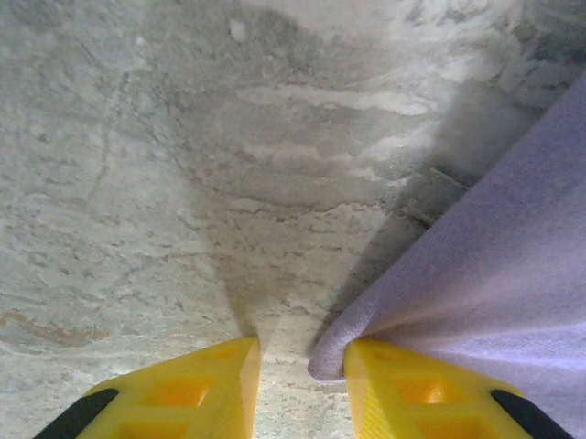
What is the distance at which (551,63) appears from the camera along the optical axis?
0.198 ft

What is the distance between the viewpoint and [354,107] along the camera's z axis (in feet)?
0.202

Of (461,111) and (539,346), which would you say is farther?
(539,346)

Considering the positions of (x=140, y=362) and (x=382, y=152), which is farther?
(x=140, y=362)

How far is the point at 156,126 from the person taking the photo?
0.199ft

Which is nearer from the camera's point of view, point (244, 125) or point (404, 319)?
point (244, 125)

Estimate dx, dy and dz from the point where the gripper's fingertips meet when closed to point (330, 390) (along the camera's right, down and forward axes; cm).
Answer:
(0.8, 1.4, 1.1)

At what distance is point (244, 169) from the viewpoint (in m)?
0.066

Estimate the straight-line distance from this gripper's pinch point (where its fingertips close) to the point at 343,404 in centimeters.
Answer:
2.9

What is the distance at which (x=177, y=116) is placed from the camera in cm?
6.0

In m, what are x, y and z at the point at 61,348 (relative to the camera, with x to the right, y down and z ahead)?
(-0.057, 0.031, 0.086)

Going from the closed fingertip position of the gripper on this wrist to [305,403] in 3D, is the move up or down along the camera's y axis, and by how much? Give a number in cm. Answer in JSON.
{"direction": "down", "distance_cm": 2.0}

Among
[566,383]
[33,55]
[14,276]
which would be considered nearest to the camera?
[33,55]

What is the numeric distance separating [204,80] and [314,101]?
0.060 ft

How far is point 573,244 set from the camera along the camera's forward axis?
0.233 ft

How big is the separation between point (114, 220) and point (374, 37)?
0.188 ft

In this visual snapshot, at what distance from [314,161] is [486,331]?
59 mm

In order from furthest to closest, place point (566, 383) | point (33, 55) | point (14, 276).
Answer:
point (566, 383) → point (14, 276) → point (33, 55)

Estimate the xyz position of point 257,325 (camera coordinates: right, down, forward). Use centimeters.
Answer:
(-1.0, 2.6, 8.7)

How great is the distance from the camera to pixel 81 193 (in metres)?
0.066

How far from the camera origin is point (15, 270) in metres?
0.073

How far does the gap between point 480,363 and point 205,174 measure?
0.087m

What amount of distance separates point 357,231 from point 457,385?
0.034 meters

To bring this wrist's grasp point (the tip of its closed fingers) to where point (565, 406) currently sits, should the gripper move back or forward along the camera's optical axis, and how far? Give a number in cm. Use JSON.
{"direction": "forward", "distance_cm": 2.1}

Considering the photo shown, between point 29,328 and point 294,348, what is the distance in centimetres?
6.3

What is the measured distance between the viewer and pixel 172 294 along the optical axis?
80 millimetres

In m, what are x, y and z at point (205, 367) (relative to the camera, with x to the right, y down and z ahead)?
(-0.019, 0.030, 0.072)
